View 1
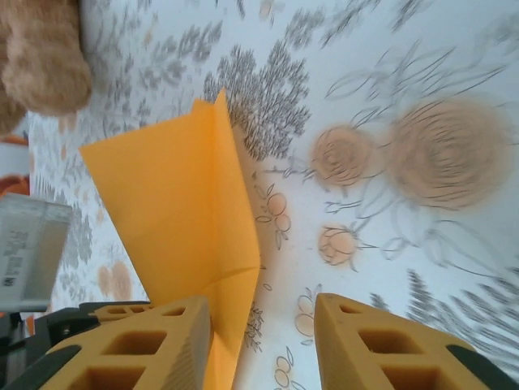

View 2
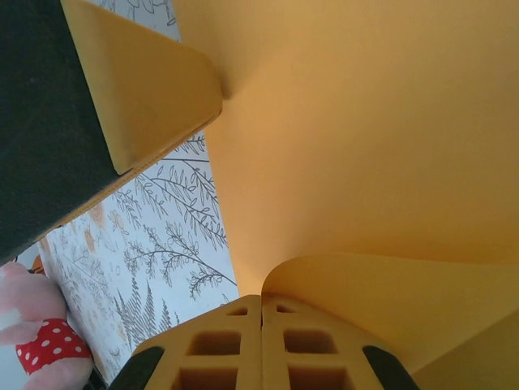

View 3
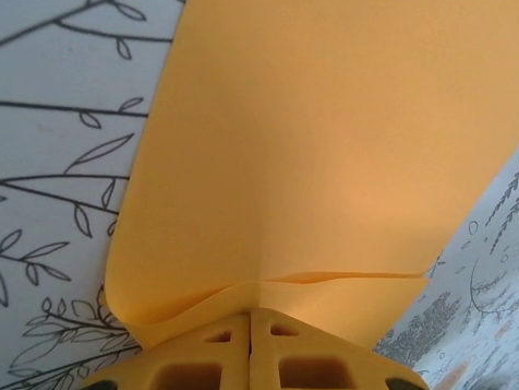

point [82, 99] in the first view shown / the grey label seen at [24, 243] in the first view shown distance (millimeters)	210
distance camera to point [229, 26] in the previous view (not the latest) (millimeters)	89
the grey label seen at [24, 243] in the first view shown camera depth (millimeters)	119
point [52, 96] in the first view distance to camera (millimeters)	260
